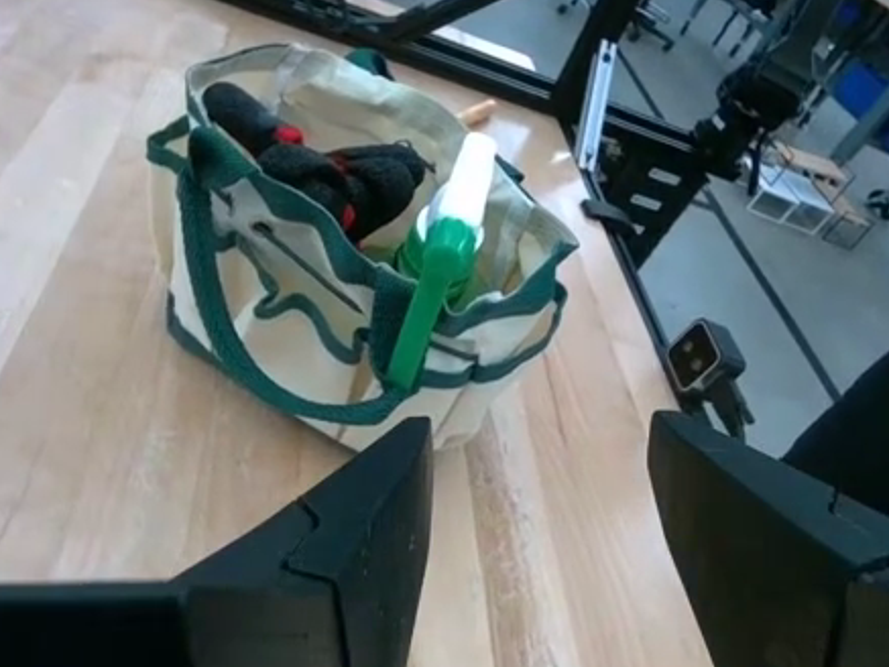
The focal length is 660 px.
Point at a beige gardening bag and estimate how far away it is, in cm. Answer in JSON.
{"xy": [308, 336], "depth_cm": 27.3}
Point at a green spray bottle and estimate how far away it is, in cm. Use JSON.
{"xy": [428, 273], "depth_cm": 21.3}
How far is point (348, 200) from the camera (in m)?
0.28
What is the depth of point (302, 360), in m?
0.28
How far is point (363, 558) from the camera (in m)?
0.07
